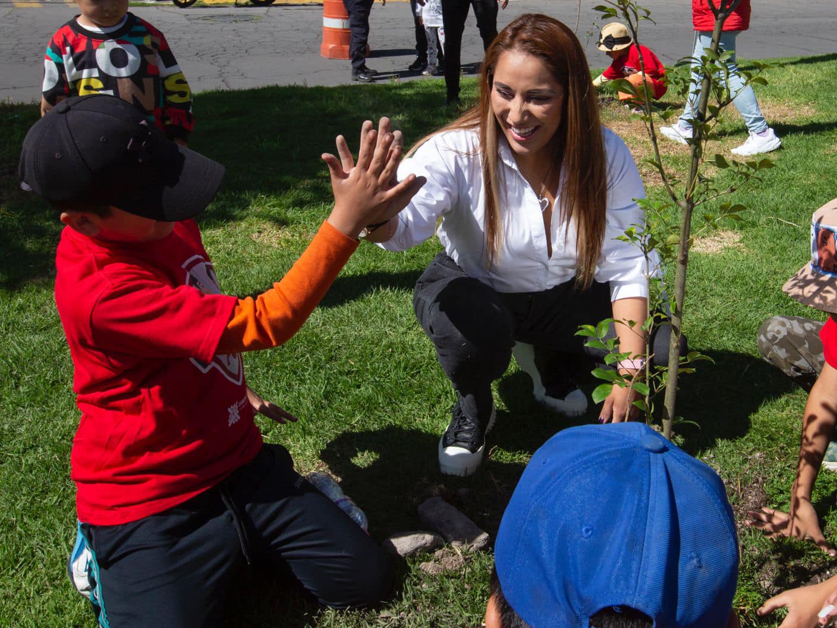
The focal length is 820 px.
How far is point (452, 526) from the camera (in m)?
2.73
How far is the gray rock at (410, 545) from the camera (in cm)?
263.9
